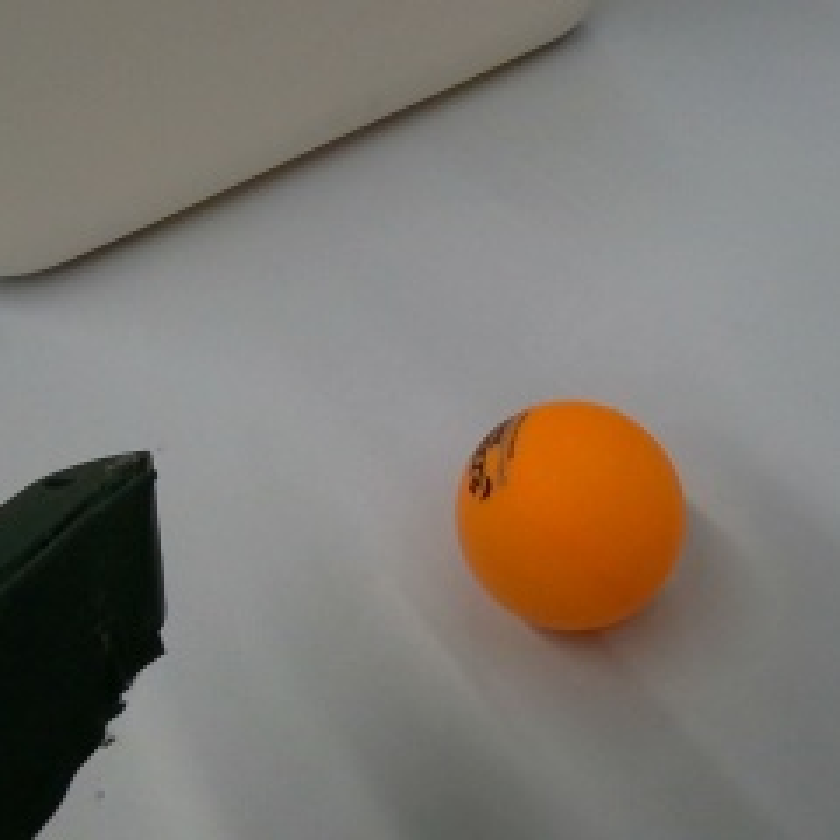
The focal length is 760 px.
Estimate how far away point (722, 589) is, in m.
0.147
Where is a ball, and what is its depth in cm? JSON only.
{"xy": [568, 512], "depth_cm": 12.0}
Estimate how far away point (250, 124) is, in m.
0.211
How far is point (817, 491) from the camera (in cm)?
15.9
